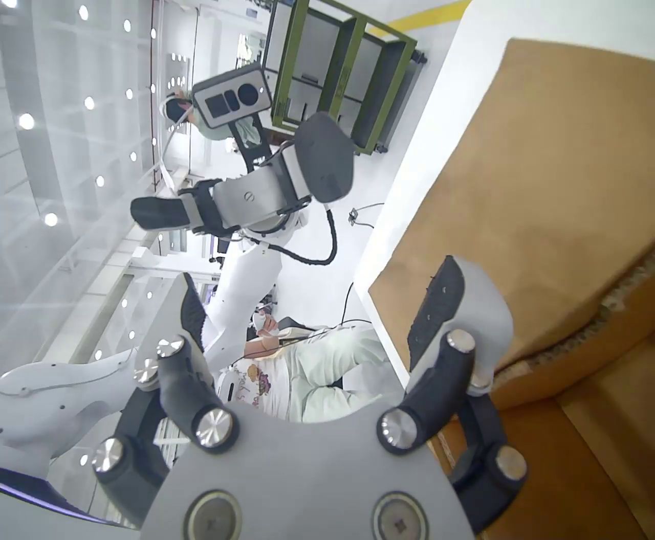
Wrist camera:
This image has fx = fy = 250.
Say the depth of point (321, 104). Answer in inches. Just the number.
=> 60.5
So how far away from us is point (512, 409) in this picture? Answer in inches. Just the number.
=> 7.8
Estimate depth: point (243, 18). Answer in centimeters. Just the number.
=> 471.1
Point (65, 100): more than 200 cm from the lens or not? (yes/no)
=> Yes
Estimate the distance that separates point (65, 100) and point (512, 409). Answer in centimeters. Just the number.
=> 611.3
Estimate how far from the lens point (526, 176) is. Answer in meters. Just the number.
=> 0.118
